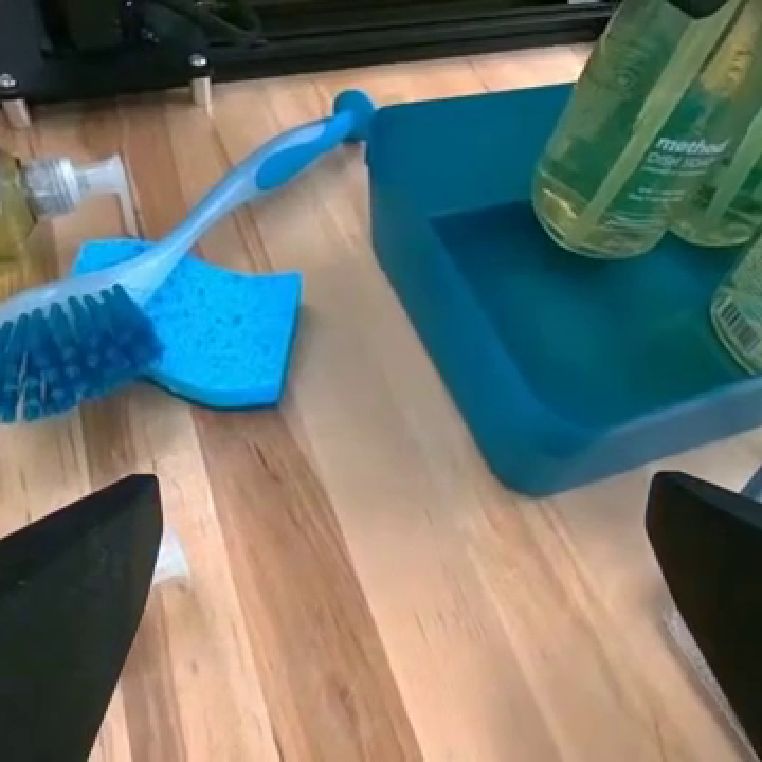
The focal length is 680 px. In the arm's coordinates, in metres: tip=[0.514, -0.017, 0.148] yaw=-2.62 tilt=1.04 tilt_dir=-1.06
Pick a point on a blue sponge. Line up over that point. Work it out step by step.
Blue sponge: at (223, 339)
Where the gripper would land: (369, 723)
Error right in the picture ≈ -0.062 m
Error up in the picture ≈ 0.143 m
Picture right, in the arm's axes = (cos(yaw), sin(yaw)) = (cos(-2.62), sin(-2.62)) = (-0.867, -0.498)
Picture up, in the arm's axes = (-sin(yaw), cos(yaw)) = (0.498, -0.867)
Move = error right * picture right + error up * picture up = -0.062 * (-0.867, -0.498) + 0.143 * (0.498, -0.867) = (0.125, -0.093) m
Target = tip + move = (0.514, -0.017) + (0.125, -0.093) = (0.639, -0.110) m
Distance to move = sqrt(0.125^2 + (-0.093)^2) = 0.156 m
Lined up before the move (within 0.02 m)? 0.156 >= 0.02, so no
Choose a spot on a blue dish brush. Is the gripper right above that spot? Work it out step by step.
Blue dish brush: at (119, 284)
Where the gripper would land: (369, 723)
Error right in the picture ≈ -0.102 m
Error up in the picture ≈ 0.147 m
Picture right, in the arm's axes = (cos(yaw), sin(yaw)) = (cos(-2.62), sin(-2.62)) = (-0.867, -0.498)
Picture up, in the arm's axes = (-sin(yaw), cos(yaw)) = (0.498, -0.867)
Move = error right * picture right + error up * picture up = -0.102 * (-0.867, -0.498) + 0.147 * (0.498, -0.867) = (0.162, -0.077) m
Target = tip + move = (0.514, -0.017) + (0.162, -0.077) = (0.676, -0.094) m
Distance to move = sqrt(0.162^2 + (-0.077)^2) = 0.179 m
Lined up (within 0.02 m)? 0.179 >= 0.02, so no
